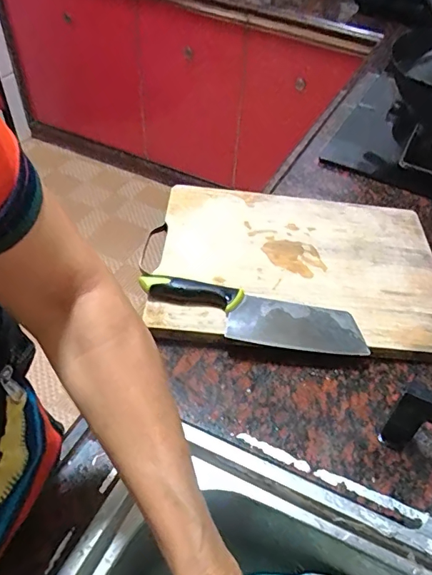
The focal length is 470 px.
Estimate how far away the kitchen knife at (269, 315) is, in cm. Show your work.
Edges: (149, 296), (365, 342)
Actual span across the line of sight ≈ 26.7 cm
Apparent span = √((365 − 149)² + (342 − 296)²) = 221 px
Distance = focal length × actual span / apparent span = 470 × 26.7 / 221 = 56.8 cm
